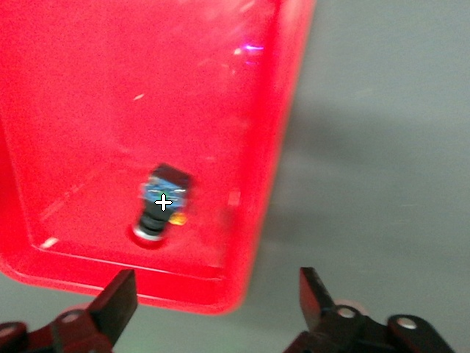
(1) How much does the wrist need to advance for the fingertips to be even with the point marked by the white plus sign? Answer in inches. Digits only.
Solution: 3.3
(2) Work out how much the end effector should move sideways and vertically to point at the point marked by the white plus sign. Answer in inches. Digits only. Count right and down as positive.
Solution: -2.1, -1.4
